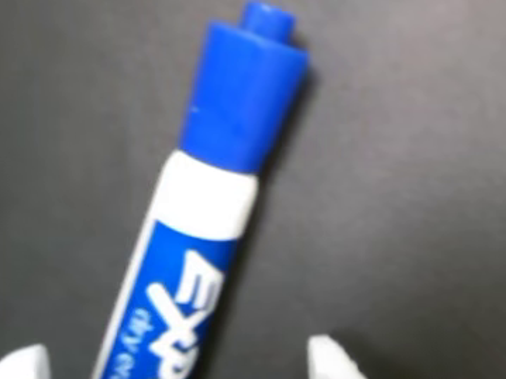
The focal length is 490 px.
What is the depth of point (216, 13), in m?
0.095
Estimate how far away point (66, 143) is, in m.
0.107
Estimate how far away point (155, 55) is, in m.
0.100
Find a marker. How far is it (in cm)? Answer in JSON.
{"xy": [251, 71], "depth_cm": 7.5}
